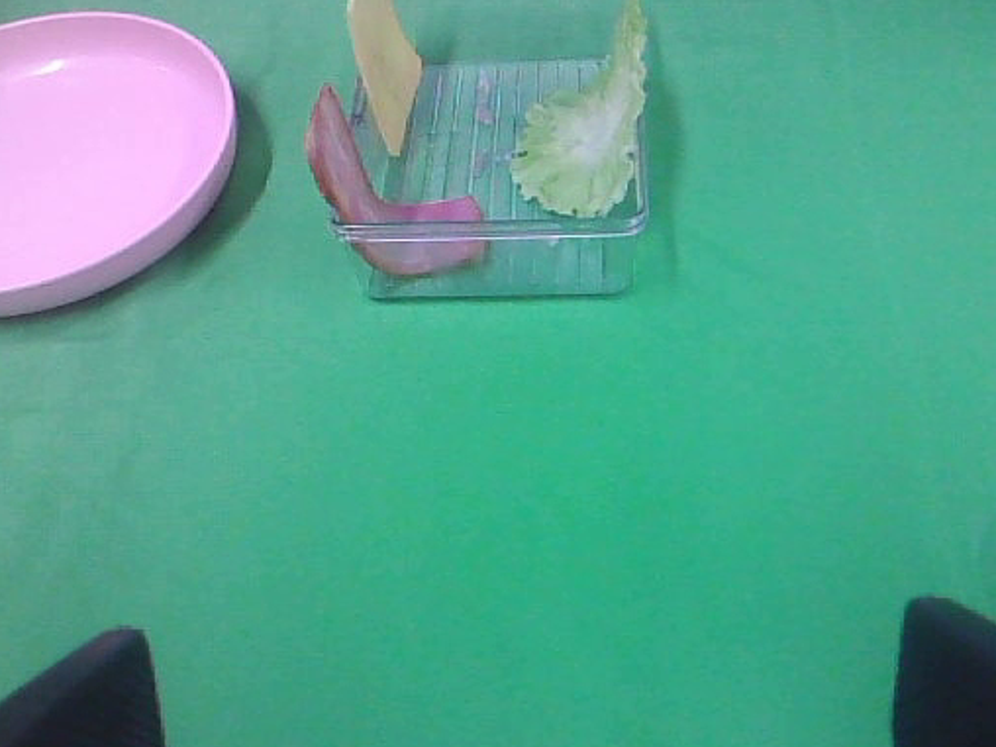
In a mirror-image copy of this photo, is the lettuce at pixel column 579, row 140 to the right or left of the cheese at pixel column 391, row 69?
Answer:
left
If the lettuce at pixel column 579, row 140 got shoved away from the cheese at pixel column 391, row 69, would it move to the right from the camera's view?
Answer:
yes
